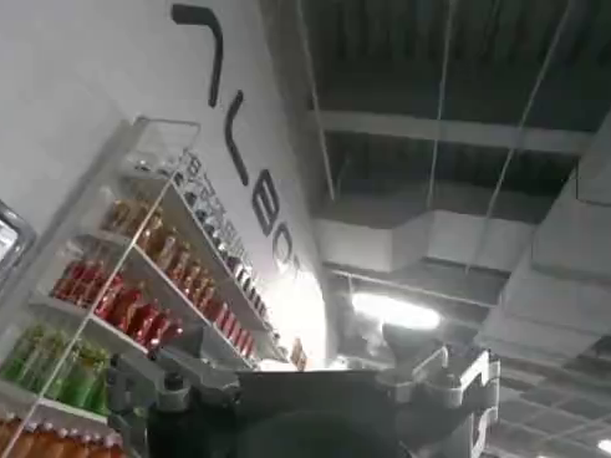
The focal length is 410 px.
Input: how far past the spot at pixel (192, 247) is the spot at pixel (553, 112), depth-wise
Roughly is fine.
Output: Around 4 feet
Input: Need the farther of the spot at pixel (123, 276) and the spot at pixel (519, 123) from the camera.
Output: The spot at pixel (519, 123)
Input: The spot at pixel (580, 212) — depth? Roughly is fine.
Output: Around 11 feet
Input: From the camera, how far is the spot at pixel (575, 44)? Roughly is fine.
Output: Around 12 feet
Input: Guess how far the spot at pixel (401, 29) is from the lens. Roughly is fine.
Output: Around 13 feet
